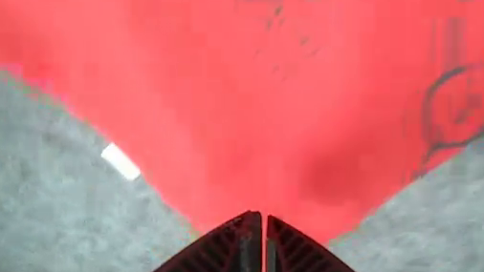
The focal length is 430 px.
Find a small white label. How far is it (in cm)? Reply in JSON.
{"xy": [121, 161], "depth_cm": 18.5}
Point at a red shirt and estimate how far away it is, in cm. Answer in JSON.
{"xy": [293, 69], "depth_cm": 15.3}
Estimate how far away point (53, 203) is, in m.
0.205
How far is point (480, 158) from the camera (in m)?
0.166
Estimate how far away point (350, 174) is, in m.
0.176
